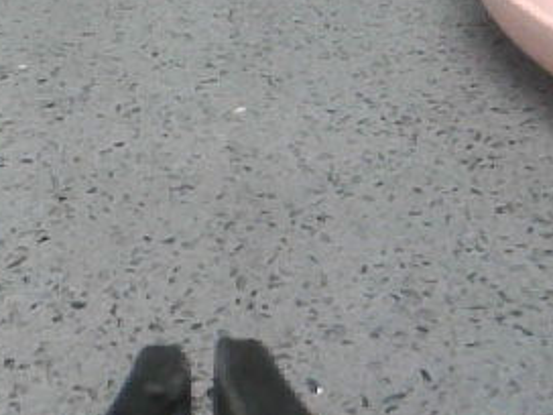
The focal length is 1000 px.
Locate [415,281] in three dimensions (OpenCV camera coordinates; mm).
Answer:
(28, 15, 206)

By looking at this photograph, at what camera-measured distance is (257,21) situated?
11.74 inches

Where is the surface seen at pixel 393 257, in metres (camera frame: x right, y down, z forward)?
(0.024, 0.010, 0.212)

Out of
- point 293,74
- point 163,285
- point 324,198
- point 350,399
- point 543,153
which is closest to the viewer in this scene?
point 350,399

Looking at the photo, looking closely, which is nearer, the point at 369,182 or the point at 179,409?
the point at 179,409

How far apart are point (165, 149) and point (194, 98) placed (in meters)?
0.03

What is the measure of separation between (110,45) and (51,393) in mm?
133

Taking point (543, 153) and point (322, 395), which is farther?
point (543, 153)

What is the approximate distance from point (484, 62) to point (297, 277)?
0.359 ft

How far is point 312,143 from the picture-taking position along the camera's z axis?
245mm

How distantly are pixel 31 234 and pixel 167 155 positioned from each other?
0.04 metres

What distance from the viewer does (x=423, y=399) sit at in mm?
180

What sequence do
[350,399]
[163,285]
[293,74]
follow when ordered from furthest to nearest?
[293,74] → [163,285] → [350,399]

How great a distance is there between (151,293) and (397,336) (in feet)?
0.16

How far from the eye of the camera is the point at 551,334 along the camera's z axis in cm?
19.5

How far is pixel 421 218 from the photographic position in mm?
223

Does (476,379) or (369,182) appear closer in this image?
(476,379)

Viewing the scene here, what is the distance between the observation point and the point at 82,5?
302mm

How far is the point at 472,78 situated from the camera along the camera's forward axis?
10.83 inches

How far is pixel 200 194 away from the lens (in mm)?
226

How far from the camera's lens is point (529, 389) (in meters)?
0.18

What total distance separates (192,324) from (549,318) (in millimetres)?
69

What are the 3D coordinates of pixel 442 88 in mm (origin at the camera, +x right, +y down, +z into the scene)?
(44, -32, 270)
